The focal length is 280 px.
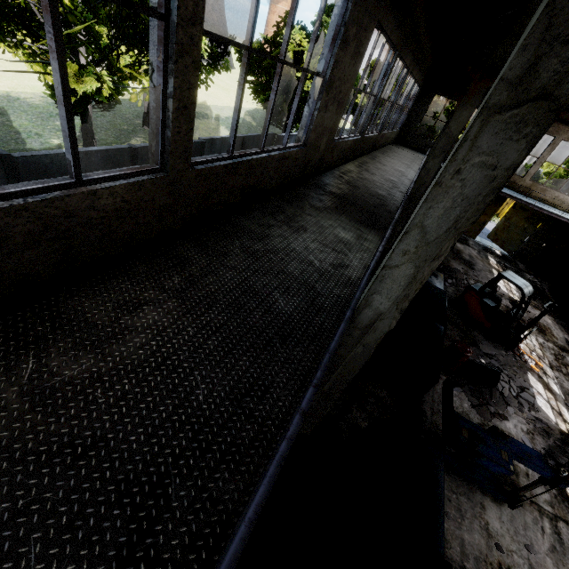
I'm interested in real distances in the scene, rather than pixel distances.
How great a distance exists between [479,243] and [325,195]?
67.5 ft

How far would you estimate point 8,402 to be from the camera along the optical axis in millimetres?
1905

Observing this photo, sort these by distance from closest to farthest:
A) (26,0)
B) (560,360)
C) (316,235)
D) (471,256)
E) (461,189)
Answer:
(461,189) < (316,235) < (26,0) < (560,360) < (471,256)

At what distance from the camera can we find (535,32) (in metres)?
1.84

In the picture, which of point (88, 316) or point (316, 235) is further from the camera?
point (316, 235)

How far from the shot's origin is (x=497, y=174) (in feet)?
7.36

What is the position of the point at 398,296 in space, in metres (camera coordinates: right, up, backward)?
(1.23, -0.13, -3.06)

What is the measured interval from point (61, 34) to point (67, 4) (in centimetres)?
1222

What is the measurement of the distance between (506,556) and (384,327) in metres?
6.56

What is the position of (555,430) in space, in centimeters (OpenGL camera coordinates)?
(852, -460, -895)

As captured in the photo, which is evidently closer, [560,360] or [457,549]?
[457,549]

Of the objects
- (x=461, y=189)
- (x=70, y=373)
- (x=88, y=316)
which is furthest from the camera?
(x=88, y=316)

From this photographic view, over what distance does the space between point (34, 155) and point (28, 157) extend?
116 millimetres

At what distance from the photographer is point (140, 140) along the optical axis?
1878 cm

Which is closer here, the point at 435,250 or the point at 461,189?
the point at 461,189

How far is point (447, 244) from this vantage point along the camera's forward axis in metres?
2.68

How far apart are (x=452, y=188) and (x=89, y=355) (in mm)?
3318

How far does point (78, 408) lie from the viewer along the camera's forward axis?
200 cm

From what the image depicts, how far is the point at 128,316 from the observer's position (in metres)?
2.70

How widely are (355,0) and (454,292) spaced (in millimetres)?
12987

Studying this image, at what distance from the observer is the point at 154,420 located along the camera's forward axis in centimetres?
208

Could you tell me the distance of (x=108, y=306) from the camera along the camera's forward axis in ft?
8.93

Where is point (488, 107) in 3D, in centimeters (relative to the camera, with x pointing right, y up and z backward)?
(150, 130, -209)
